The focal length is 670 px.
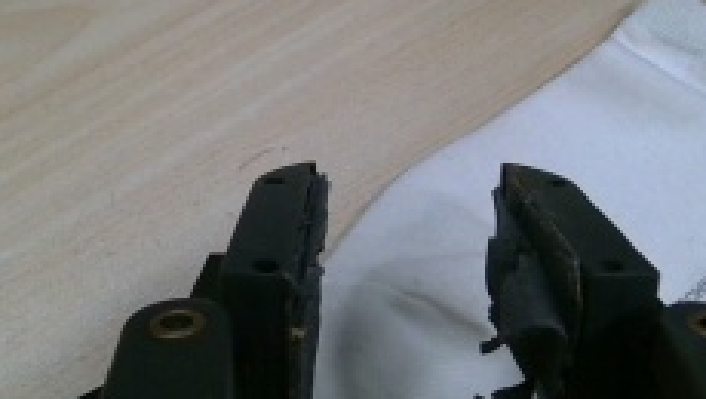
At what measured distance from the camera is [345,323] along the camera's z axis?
0.133 meters

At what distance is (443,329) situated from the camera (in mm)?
136

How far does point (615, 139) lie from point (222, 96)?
0.324 feet

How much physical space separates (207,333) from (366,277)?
0.238ft

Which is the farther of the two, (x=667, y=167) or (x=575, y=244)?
(x=667, y=167)

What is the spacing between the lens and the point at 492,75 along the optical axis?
175 mm

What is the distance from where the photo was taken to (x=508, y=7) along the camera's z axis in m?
0.189

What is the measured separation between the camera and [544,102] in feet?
0.554

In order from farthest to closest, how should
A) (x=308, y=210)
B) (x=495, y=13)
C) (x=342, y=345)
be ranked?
1. (x=495, y=13)
2. (x=342, y=345)
3. (x=308, y=210)

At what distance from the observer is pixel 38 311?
0.125 m

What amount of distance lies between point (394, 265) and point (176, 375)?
0.271 feet

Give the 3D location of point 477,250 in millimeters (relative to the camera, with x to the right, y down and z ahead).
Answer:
(27, 11, 147)

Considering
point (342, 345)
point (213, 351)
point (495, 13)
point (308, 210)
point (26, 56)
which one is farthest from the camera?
point (495, 13)

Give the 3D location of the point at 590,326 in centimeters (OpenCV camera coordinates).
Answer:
(2.6, 1.4, 7.3)

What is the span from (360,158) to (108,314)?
0.210 ft

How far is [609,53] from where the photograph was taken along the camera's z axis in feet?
0.588

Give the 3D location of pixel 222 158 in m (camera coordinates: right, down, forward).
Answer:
(-0.029, -0.009, 0.149)

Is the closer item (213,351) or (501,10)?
(213,351)

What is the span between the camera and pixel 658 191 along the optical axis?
0.535 feet

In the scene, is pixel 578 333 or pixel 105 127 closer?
pixel 578 333

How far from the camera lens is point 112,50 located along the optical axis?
0.159 m

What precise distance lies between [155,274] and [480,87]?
3.66 inches
